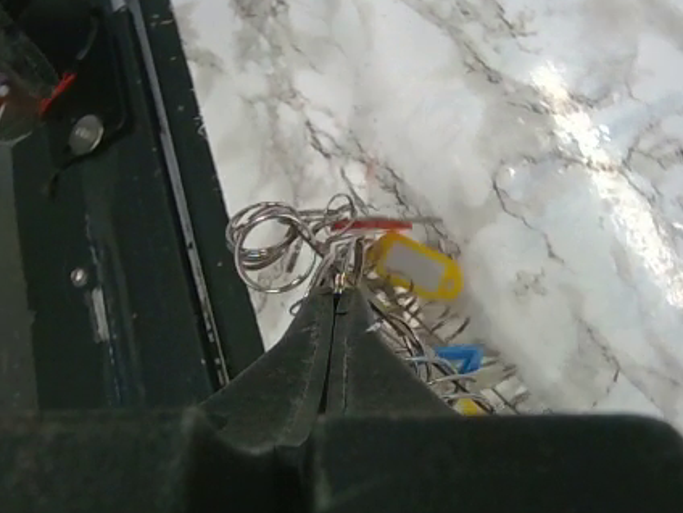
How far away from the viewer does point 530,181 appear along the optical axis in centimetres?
30.2

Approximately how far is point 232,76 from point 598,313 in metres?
0.27

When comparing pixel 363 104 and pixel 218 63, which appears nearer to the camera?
pixel 363 104

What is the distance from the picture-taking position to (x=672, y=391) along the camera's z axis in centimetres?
25.7

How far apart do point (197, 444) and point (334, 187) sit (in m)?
0.32

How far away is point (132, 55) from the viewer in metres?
0.45

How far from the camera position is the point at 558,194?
0.968 ft

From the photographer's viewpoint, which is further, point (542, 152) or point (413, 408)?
point (542, 152)

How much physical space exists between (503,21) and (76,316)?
0.32m

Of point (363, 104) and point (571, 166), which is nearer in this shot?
point (571, 166)

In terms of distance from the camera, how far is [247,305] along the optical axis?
1.182 ft

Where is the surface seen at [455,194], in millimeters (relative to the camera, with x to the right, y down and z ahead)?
(58, -32, 318)

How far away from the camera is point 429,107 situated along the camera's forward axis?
33.6 centimetres

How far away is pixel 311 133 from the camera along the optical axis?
36.7cm

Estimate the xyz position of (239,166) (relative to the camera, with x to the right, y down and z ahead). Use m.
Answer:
(-0.062, -0.055, 0.385)

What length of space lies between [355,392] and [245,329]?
27.8cm

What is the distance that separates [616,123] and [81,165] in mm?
349

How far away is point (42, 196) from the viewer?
0.45 m

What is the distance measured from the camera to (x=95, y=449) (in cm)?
3.4

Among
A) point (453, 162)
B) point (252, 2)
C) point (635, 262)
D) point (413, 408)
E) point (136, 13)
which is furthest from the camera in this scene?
point (136, 13)

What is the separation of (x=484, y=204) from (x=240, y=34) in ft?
0.68

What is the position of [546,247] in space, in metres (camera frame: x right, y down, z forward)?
(0.096, -0.004, 0.292)

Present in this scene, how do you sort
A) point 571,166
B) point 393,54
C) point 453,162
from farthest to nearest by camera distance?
point 393,54 → point 453,162 → point 571,166
